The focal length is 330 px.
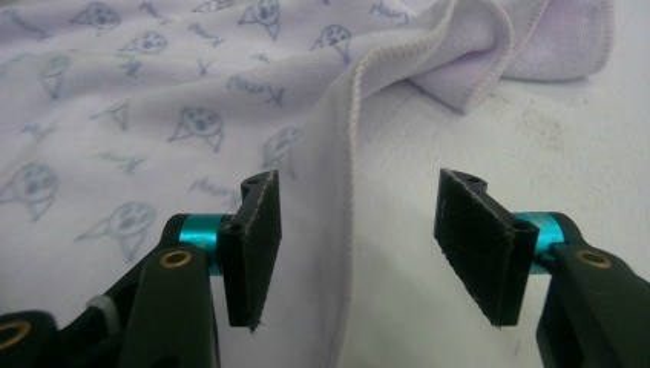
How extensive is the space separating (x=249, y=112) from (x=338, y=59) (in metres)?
0.05

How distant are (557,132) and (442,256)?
0.322 ft

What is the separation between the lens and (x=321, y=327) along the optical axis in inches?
4.59

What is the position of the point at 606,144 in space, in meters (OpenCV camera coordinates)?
(0.139, -0.019, 0.163)

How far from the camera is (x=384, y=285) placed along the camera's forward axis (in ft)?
0.41

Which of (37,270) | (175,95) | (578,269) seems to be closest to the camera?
(578,269)

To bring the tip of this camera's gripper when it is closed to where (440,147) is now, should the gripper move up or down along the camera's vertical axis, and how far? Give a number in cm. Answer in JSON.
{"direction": "up", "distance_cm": 2.4}

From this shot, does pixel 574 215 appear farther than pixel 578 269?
Yes

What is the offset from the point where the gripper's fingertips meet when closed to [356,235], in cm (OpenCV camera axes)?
(0.4, 1.4, 2.2)

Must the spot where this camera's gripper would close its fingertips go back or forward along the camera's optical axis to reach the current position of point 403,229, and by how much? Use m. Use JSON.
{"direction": "forward", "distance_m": 0.026}

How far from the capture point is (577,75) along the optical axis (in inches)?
7.49

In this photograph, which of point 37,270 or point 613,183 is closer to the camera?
point 37,270

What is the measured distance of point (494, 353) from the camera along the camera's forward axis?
4.35 inches

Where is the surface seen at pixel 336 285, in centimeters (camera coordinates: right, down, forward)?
(0.4, 3.7, 11.9)

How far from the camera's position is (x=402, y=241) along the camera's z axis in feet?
0.44

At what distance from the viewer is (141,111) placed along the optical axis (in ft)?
0.54

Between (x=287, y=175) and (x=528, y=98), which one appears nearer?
(x=287, y=175)

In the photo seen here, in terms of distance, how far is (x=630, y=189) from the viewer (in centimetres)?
14.7

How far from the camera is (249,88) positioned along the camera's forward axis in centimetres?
16.3

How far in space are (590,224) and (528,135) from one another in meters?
0.05

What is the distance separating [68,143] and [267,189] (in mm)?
130

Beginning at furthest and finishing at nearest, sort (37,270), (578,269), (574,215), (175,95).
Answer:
(175,95) > (574,215) > (37,270) > (578,269)

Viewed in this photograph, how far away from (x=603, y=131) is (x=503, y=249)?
0.490 feet

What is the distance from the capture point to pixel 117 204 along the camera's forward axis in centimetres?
13.4

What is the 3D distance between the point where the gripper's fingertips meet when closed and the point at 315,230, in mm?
18

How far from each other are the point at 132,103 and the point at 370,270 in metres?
0.14

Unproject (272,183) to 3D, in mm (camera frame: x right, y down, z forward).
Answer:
(-15, 0, 95)
